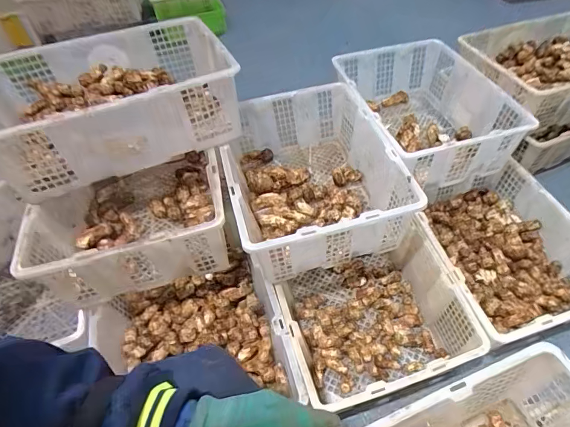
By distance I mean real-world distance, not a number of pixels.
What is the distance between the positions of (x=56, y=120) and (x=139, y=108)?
0.122 meters

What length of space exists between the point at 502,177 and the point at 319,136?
1.683ft

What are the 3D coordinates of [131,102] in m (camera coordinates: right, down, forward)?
(-0.257, -0.189, 0.660)

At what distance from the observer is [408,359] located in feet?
2.590

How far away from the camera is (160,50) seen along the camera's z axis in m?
0.907

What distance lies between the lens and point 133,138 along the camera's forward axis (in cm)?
70.4

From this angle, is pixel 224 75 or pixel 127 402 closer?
pixel 127 402

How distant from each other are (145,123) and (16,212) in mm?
367

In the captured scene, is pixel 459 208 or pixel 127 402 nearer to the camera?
pixel 127 402

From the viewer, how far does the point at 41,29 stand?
1.532m

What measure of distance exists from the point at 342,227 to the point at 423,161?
0.896ft

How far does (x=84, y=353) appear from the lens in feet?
1.125

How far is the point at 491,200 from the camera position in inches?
38.43

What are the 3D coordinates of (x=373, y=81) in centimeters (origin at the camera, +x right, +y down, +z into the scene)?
(26.6, -39.5, 108.6)

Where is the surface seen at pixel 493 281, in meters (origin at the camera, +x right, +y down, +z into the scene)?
(0.487, 0.159, 0.825)

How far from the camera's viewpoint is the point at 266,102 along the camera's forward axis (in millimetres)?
916

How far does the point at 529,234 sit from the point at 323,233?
59.3 centimetres

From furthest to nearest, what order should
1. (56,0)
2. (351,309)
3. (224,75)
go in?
(56,0) > (351,309) > (224,75)

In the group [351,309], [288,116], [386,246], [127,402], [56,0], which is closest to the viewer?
[127,402]

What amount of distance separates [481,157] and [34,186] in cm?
91.1

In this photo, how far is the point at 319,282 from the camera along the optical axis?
941mm

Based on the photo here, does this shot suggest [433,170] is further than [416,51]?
No

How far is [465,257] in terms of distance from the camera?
887mm
